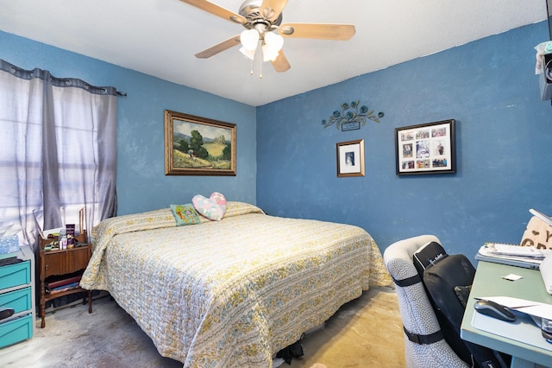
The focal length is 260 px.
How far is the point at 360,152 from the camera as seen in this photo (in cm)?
317

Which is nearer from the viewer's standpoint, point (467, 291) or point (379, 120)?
point (467, 291)

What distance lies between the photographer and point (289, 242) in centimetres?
200

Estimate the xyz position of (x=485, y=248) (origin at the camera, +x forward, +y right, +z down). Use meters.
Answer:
(1.46, 1.20, 0.37)

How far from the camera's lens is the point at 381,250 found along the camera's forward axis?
117 inches

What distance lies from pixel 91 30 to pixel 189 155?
1622mm

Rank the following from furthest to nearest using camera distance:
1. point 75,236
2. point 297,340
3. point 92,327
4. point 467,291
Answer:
point 75,236 > point 92,327 > point 297,340 > point 467,291

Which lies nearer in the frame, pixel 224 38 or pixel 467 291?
pixel 467 291

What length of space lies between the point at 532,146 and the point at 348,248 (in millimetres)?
1741

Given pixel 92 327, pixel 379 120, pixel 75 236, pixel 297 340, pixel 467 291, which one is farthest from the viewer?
pixel 379 120

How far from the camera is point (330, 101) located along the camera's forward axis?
3438 millimetres

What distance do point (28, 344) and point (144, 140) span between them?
2.09 m

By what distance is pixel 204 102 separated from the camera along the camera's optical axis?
144 inches

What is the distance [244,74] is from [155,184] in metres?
1.73

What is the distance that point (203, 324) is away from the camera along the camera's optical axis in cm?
119

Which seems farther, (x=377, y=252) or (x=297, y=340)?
(x=377, y=252)

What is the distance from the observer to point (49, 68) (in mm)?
2434

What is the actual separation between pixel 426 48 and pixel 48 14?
3.31m

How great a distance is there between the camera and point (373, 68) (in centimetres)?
296

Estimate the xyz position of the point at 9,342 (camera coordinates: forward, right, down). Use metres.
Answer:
(1.82, -1.90, 1.13)

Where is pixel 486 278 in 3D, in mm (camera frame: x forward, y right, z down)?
(1063, 875, 394)

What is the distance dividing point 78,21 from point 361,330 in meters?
3.37

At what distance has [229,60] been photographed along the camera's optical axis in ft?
8.96
